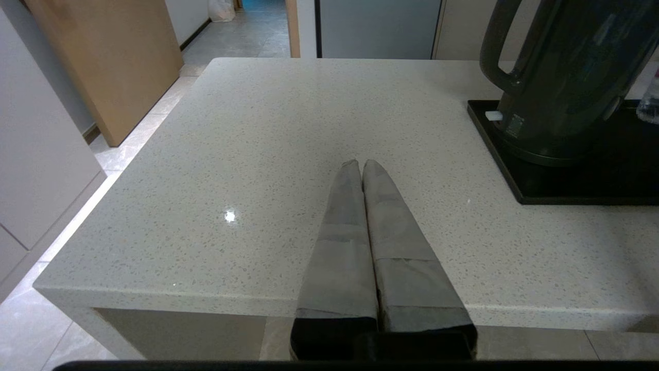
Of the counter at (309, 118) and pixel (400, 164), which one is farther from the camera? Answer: The counter at (309, 118) is deeper.
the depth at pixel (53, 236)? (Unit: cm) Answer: Roughly 129.1 cm.
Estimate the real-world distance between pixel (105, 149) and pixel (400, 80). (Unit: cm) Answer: ~164.5 cm
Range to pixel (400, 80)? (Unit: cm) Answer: 63.7 cm.
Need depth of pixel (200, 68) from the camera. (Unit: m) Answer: Pixel (200, 68) sits about 2.468 m away.
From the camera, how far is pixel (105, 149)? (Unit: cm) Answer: Looks like 168.6 cm.
